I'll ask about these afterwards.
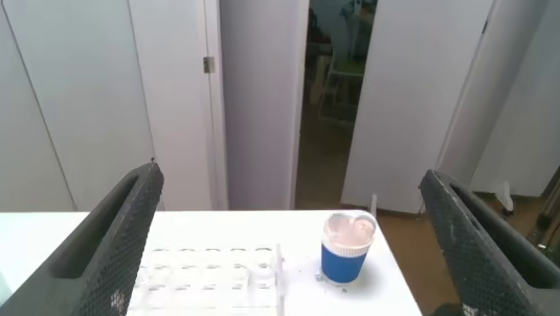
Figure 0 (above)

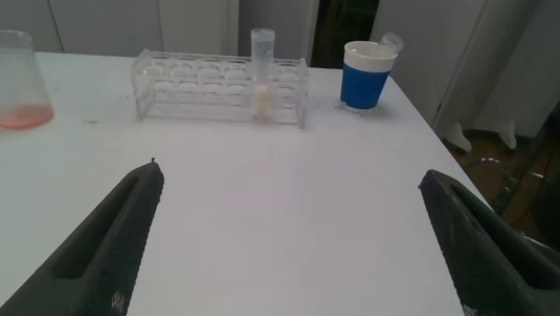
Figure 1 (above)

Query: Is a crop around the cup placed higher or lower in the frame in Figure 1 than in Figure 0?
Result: Higher.
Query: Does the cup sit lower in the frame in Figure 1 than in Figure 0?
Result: No.
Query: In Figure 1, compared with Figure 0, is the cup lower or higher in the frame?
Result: Higher.
